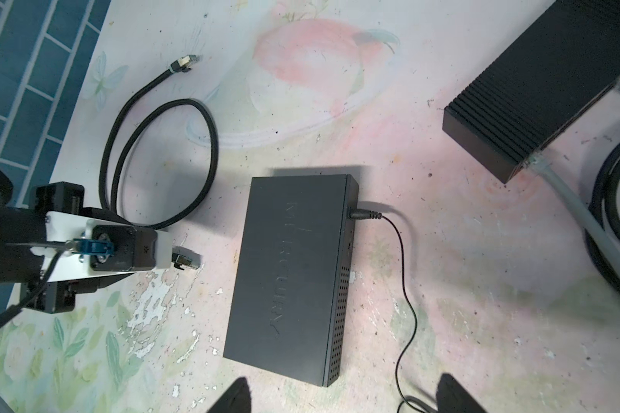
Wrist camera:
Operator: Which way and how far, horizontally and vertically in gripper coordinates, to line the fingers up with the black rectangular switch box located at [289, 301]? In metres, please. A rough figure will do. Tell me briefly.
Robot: Go 0.04 metres left and 0.05 metres down.
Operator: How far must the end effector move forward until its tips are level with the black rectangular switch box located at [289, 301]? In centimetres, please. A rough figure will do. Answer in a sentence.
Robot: The remaining forward travel before the fingers are even with the black rectangular switch box located at [289, 301] is 11 centimetres.
